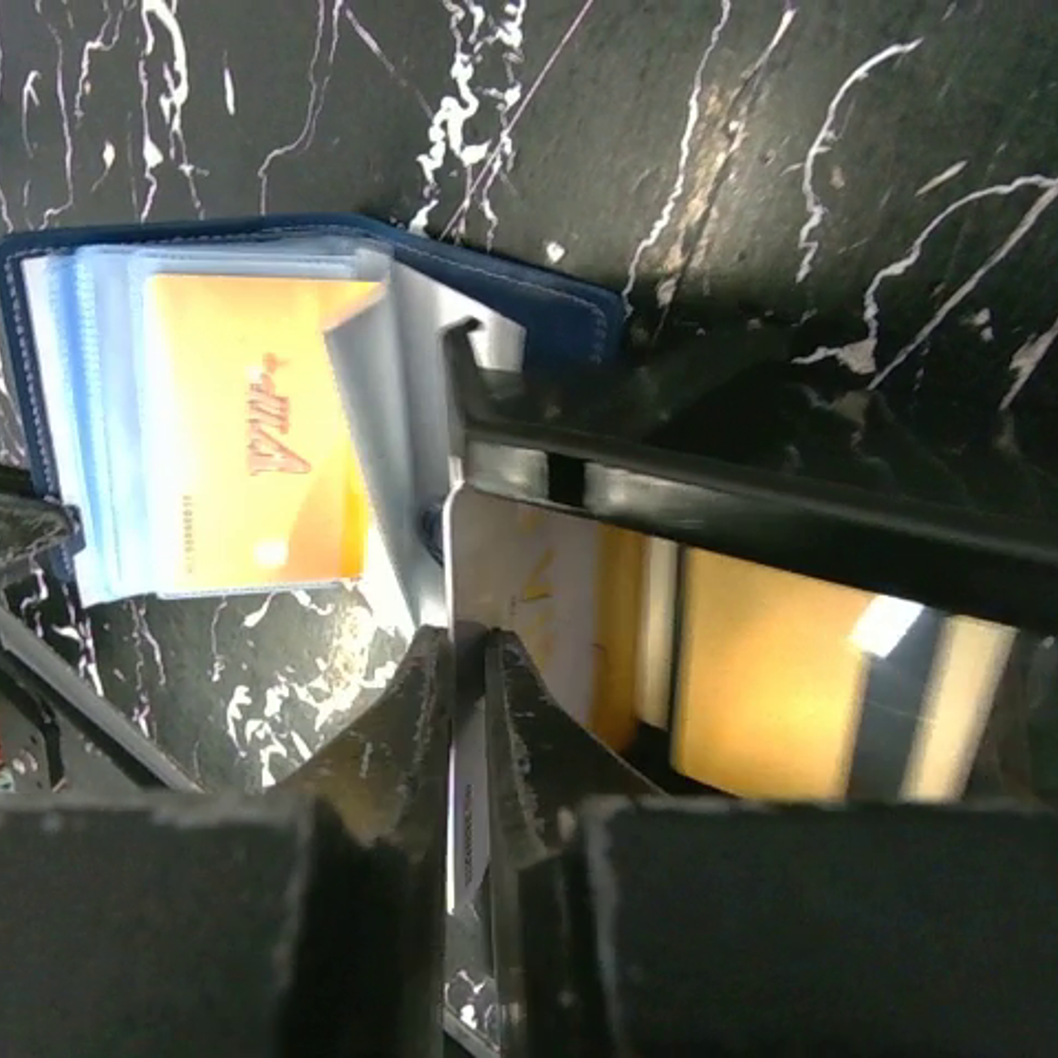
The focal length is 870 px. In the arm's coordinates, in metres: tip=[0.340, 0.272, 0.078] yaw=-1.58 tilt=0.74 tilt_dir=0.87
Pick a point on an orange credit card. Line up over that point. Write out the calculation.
Orange credit card: at (261, 505)
Spot straight below the gripper: (644, 522)
Offset right in the picture ≈ -0.086 m
Offset up in the picture ≈ -0.002 m
Picture right, in the arm's axes = (cos(yaw), sin(yaw)) = (cos(-1.58), sin(-1.58)) = (-0.009, -1.000)
Picture up, in the arm's axes = (-sin(yaw), cos(yaw)) = (1.000, -0.009)
Move = offset right × picture right + offset up × picture up = -0.086 × (-0.009, -1.000) + (-0.002) × (1.000, -0.009) = (-0.001, 0.086) m
Target = tip + move = (0.340, 0.272) + (-0.001, 0.086) = (0.339, 0.358) m
Distance to move = √((-0.001)² + 0.086²) = 0.086 m
Lined up before the move (within 0.02 m)? 0.086 ≥ 0.02, so no
